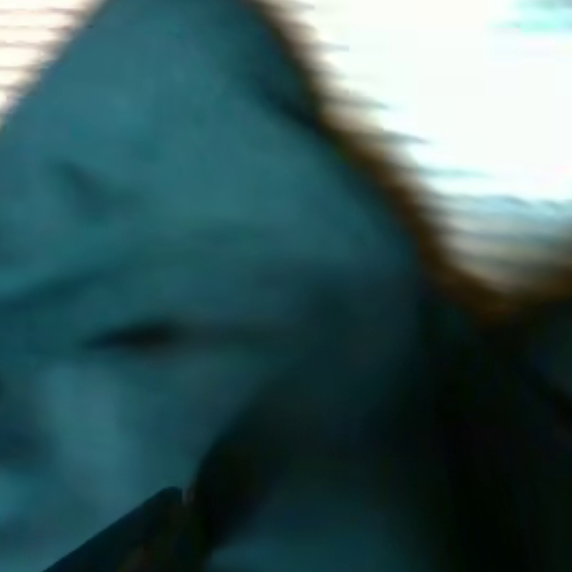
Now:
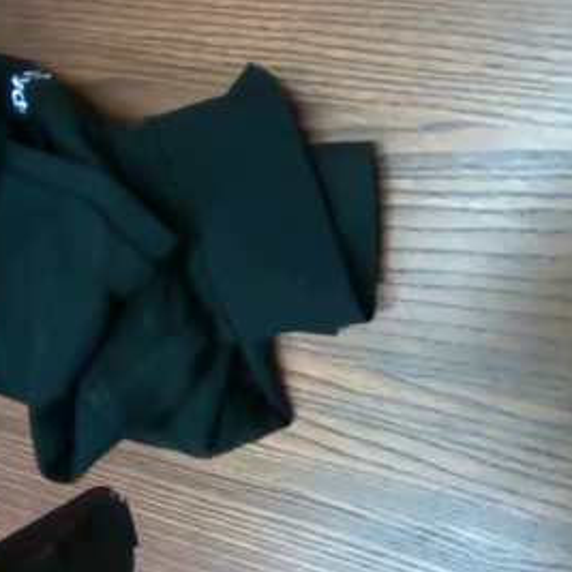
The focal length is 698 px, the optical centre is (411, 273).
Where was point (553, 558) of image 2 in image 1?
out of view
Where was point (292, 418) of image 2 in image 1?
out of view
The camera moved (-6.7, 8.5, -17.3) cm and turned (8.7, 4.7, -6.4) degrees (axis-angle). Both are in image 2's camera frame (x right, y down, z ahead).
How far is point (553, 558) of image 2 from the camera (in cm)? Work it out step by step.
In image 1: out of view, so can't triangulate
Estimated depth: about 32.1 cm
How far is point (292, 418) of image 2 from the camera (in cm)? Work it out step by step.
In image 1: out of view, so can't triangulate
Estimated depth: about 34.4 cm
